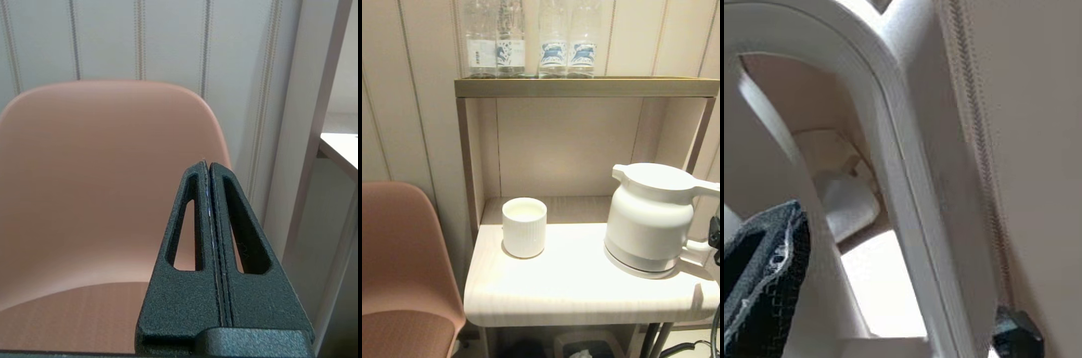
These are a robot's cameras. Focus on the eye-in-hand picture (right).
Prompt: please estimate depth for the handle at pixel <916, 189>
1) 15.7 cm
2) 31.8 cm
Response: 1

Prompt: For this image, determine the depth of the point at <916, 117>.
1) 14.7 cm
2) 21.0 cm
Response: 1

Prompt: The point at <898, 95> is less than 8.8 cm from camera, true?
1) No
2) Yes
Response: 1

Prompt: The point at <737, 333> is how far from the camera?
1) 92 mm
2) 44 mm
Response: 1

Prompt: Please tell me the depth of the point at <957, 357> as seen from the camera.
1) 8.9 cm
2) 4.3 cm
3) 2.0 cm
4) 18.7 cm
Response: 4

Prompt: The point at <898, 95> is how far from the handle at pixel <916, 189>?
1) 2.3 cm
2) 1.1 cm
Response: 1

